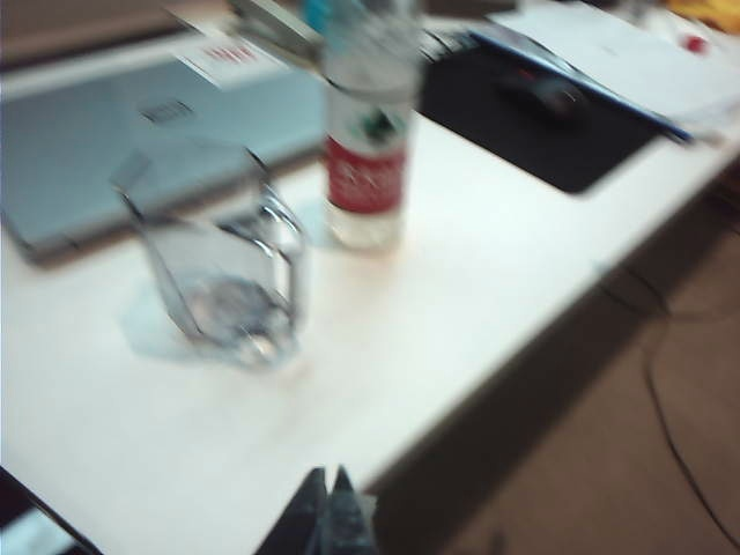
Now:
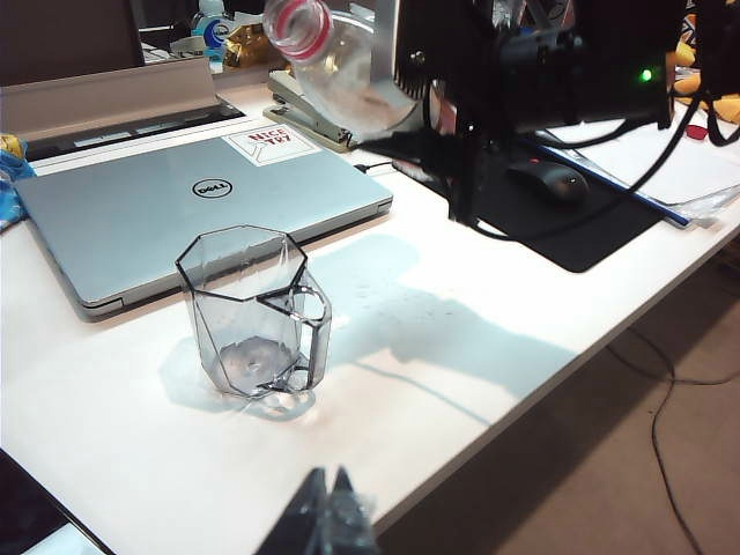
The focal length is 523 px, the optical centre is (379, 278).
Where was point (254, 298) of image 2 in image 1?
[217, 228]
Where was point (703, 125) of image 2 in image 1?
[699, 35]
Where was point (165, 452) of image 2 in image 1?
[129, 409]
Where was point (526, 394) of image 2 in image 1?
[528, 328]
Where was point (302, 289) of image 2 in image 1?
[270, 215]
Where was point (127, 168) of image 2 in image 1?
[68, 91]
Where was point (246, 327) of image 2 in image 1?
[212, 265]
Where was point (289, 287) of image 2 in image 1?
[256, 214]
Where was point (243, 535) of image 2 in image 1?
[223, 496]
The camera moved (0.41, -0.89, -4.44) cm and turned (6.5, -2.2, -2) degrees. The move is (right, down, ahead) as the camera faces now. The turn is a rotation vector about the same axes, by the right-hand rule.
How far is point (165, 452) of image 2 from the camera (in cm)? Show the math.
Same point in image 1: (129, 409)
Lens distortion: small
With the camera's turn undone = (129, 409) rotated by (-6.5, 2.2, 2) degrees = (140, 462)
Disparity in x = 140 − 165 = -25 px
Pixels from centre = 140 − 379 = -239 px
Depth = (focal length × move right − pixels from centre × move ahead) ÷ disparity = (523 × 0.41 − (-239) × (-4.44)) ÷ (-25) = (214.43 − 1061.16) ÷ (-25) = -846.73 ÷ (-25) = 33.9 cm
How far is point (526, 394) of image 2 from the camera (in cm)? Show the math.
Same point in image 1: (528, 328)
Lens distortion: small
With the camera's turn undone = (528, 328) rotated by (-6.5, 2.2, 2) degrees = (550, 395)
Disparity in x = 550 − 526 = 24 px
Pixels from centre = 550 − 379 = 171 px
Depth = (focal length × move right − pixels from centre × move ahead) ÷ disparity = (523 × 0.41 − 171 × (-4.44)) ÷ 24 = (214.43 − (-759.24)) ÷ 24 = 973.67 ÷ 24 = 40.6 cm
